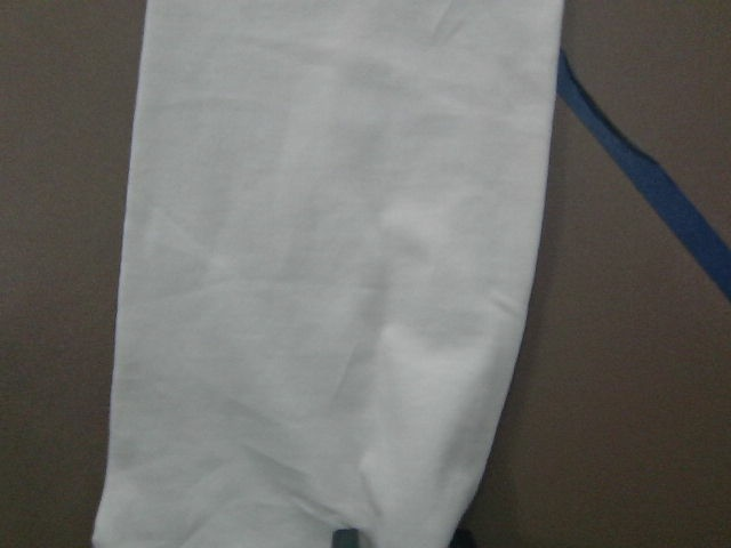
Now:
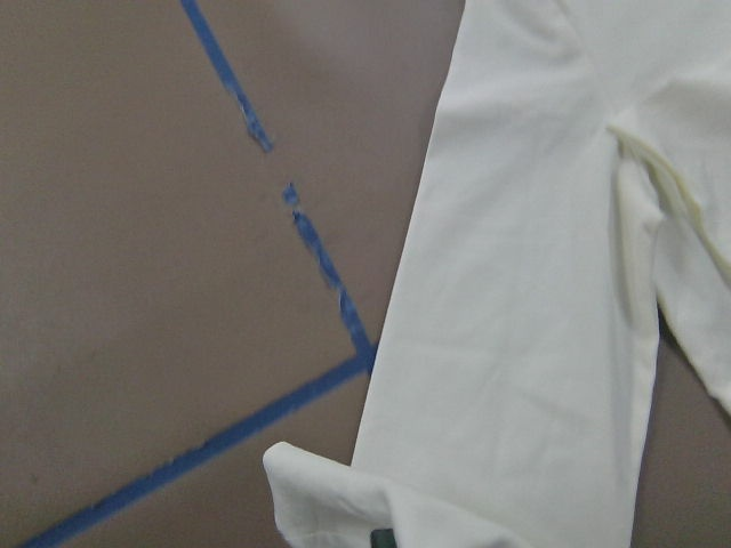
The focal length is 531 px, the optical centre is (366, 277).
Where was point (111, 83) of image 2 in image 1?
out of view
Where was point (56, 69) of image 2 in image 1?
out of view
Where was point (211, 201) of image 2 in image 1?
out of view
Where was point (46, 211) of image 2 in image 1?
out of view
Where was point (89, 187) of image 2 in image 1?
out of view
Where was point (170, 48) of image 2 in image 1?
out of view
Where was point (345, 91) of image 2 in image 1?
out of view
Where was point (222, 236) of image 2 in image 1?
out of view
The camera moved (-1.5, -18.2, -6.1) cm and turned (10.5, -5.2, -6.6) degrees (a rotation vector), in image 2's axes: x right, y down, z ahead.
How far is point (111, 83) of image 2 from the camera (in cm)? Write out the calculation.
Same point in image 1: out of view, so can't triangulate
Depth by eye ≈ 34.7 cm
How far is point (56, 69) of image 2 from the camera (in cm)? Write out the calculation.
Same point in image 1: out of view, so can't triangulate
Depth by eye ≈ 35.6 cm
